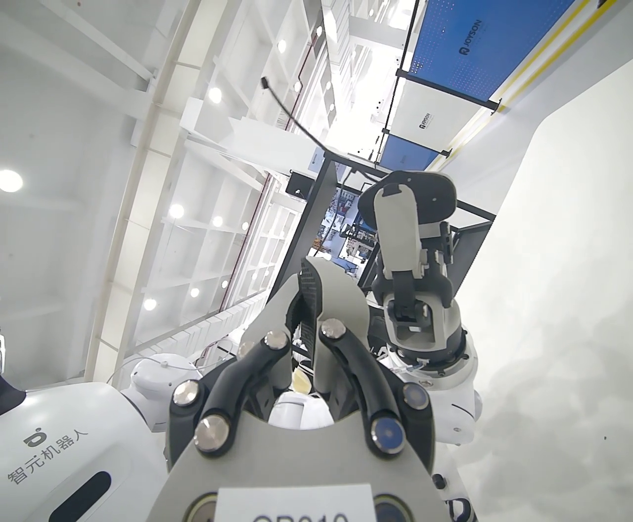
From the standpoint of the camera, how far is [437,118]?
2.620 m

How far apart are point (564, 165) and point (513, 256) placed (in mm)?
155

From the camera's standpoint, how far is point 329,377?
84 millimetres

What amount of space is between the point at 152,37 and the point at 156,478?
10.031 feet

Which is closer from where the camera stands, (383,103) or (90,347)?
(90,347)

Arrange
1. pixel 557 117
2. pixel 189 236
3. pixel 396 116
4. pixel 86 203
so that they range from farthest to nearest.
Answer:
pixel 189 236 > pixel 396 116 > pixel 86 203 > pixel 557 117

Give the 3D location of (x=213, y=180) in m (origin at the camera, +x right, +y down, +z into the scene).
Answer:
(-1.425, -1.146, 3.357)

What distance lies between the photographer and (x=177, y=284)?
136.00 inches

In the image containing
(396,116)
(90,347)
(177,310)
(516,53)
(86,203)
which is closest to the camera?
(516,53)

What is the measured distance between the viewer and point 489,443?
267 mm

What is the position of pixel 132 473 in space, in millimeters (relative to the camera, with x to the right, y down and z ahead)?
(-222, 262, 268)

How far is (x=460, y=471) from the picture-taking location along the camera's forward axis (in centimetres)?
28.8

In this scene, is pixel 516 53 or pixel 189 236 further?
pixel 189 236

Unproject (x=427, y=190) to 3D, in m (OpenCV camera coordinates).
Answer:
(0.070, -0.042, 0.140)

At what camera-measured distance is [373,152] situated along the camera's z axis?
13.023ft

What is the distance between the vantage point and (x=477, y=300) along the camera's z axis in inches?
16.33

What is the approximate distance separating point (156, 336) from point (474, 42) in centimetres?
485.0

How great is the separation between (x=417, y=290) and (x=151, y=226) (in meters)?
2.623

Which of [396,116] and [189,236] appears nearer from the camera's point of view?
[396,116]

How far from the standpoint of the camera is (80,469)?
22.4 cm

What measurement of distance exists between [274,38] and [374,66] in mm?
1793

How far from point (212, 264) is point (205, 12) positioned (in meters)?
3.336

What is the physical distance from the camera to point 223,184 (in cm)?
359.2
